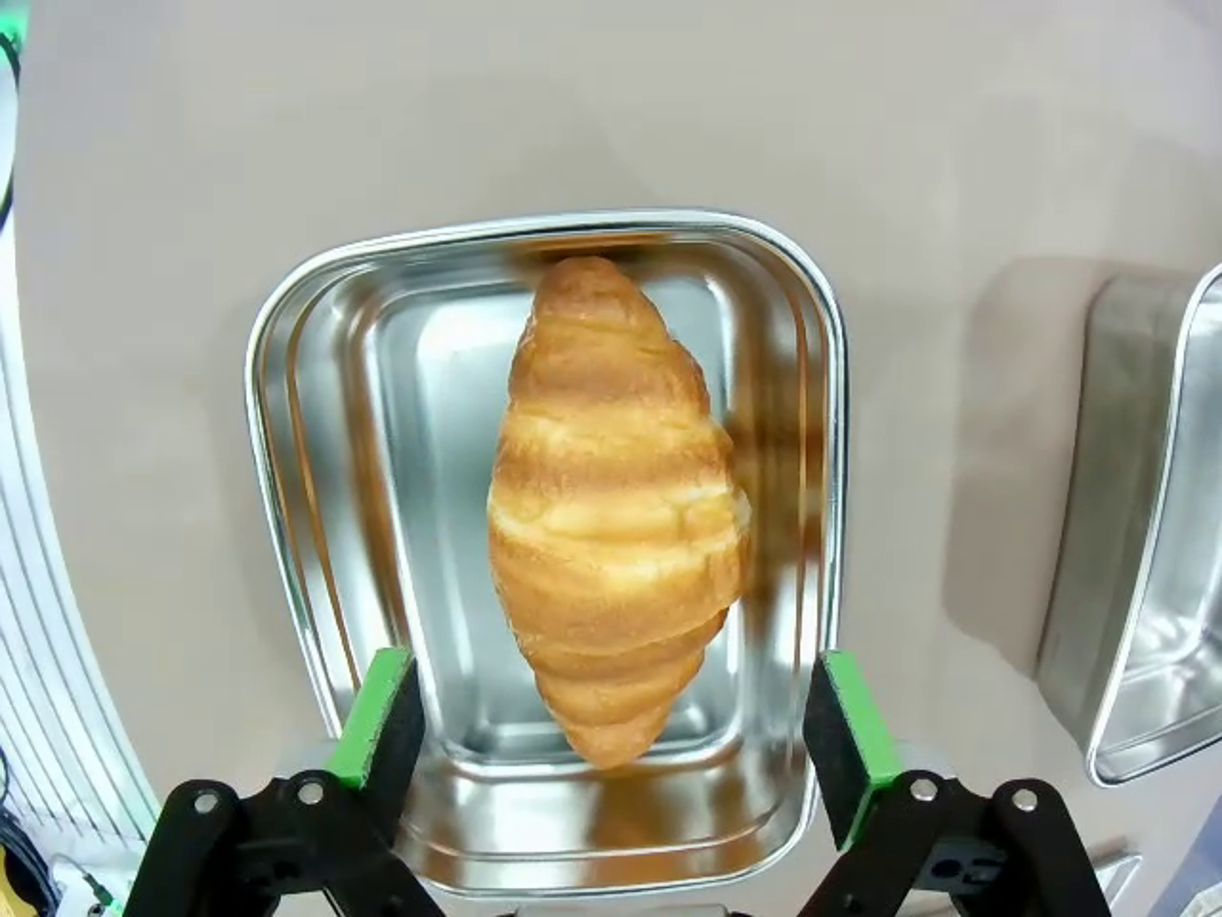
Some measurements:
- width (the croissant at (615, 509)) (mm): 62
- distance from camera to the steel container at (316, 572) (mm): 156
